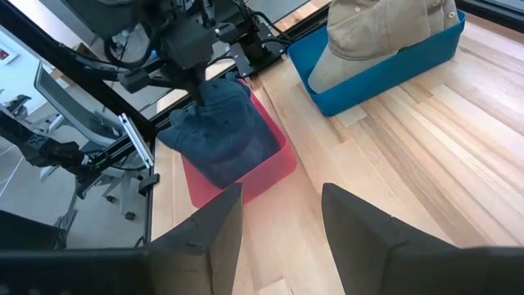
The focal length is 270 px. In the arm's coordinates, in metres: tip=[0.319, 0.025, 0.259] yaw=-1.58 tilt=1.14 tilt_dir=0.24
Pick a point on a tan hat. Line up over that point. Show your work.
Tan hat: pixel (377, 29)
Spot straight below the gripper: below the picture
Error right in the picture ≈ 0.104 m
Error up in the picture ≈ 0.331 m
Picture right, in the arm's axes = (cos(yaw), sin(yaw)) = (cos(-1.58), sin(-1.58)) = (-0.009, -1.000)
Picture up, in the arm's axes = (-sin(yaw), cos(yaw)) = (1.000, -0.009)
Move = error right × picture right + error up × picture up = 0.104 × (-0.009, -1.000) + 0.331 × (1.000, -0.009) = (0.330, -0.107) m
New position = tip + move = (0.319, 0.025) + (0.330, -0.107) = (0.649, -0.082) m
Distance to move = √(0.330² + (-0.107)²) = 0.347 m
Lined up before the move (within 0.02 m)? 0.347 ≥ 0.02, so no
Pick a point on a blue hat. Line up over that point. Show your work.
Blue hat: pixel (225, 131)
Spot straight below the gripper: below the picture
Error right in the picture ≈ -0.166 m
Error up in the picture ≈ 0.258 m
Picture right, in the arm's axes = (cos(yaw), sin(yaw)) = (cos(-1.58), sin(-1.58)) = (-0.009, -1.000)
Picture up, in the arm's axes = (-sin(yaw), cos(yaw)) = (1.000, -0.009)
Move = error right × picture right + error up × picture up = -0.166 × (-0.009, -1.000) + 0.258 × (1.000, -0.009) = (0.259, 0.164) m
New position = tip + move = (0.319, 0.025) + (0.259, 0.164) = (0.578, 0.189) m
Distance to move = √(0.259² + 0.164²) = 0.307 m
Lined up before the move (within 0.02 m)? 0.307 ≥ 0.02, so no
